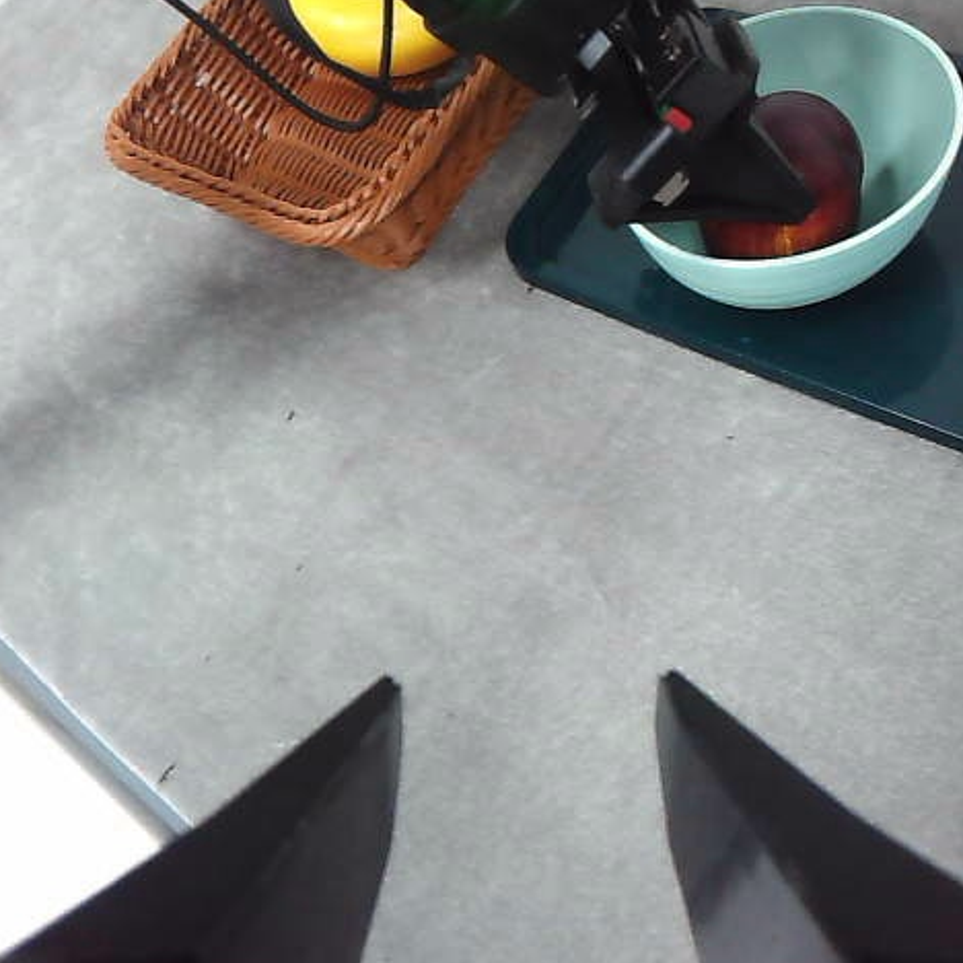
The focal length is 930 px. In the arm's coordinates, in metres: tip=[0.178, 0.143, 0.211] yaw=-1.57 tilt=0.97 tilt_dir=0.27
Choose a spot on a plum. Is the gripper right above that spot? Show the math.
Plum: pixel (807, 157)
Where the gripper would land: (755, 897)
Error right in the image ~ 0.055 m
Error up in the image ~ 0.222 m
Image right, in the arm's axes = (cos(yaw), sin(yaw)) = (cos(-1.57), sin(-1.57)) = (0.001, -1.000)
Image up, in the arm's axes = (-sin(yaw), cos(yaw)) = (1.000, 0.001)
Move = error right * image right + error up * image up = 0.055 * (0.001, -1.000) + 0.222 * (1.000, 0.001) = (0.222, -0.055) m
Target = tip + move = (0.178, 0.143) + (0.222, -0.055) = (0.400, 0.088) m
Length of the move = sqrt(0.222**2 + (-0.055)**2) = 0.229 m
Lined up (within 0.02 m)? 0.229 >= 0.02, so no
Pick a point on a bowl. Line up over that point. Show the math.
Bowl: pixel (904, 95)
Where the gripper would land: (755, 897)
Error right in the image ~ 0.092 m
Error up in the image ~ 0.255 m
Image right, in the arm's axes = (cos(yaw), sin(yaw)) = (cos(-1.57), sin(-1.57)) = (0.001, -1.000)
Image up, in the arm's axes = (-sin(yaw), cos(yaw)) = (1.000, 0.001)
Move = error right * image right + error up * image up = 0.092 * (0.001, -1.000) + 0.255 * (1.000, 0.001) = (0.255, -0.092) m
Target = tip + move = (0.178, 0.143) + (0.255, -0.092) = (0.433, 0.051) m
Length of the move = sqrt(0.255**2 + (-0.092)**2) = 0.271 m
Lined up before moving (within 0.02 m)? 0.271 >= 0.02, so no
